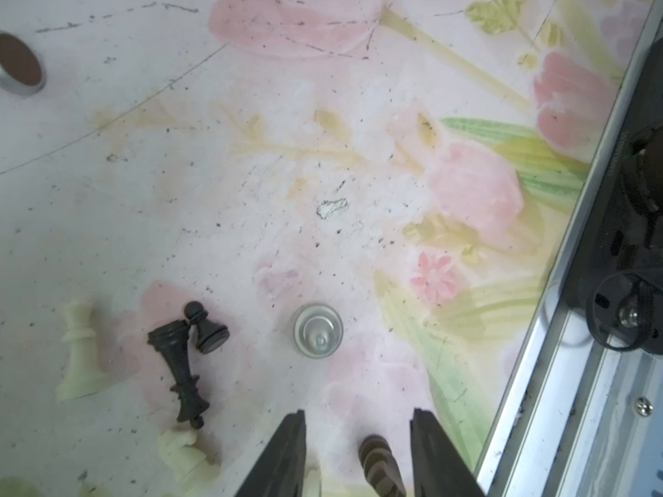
Are you pointing at the black pawn near [205, 328] closely enough that the miss is under 30 millimeters? True or false?
Answer:
False
How far ahead along the tool axis is the black pawn near [205, 328] from the TCP, in mm?
Answer:
57
Compute the distance along the gripper's forward axis from the finger tips to the aluminium rail near [547, 369]. (in mm)
Answer:
74
How far must the arm move sideways so the gripper is aligned with the aluminium rail near [547, 369], in mm?
Answer:
111 to the right
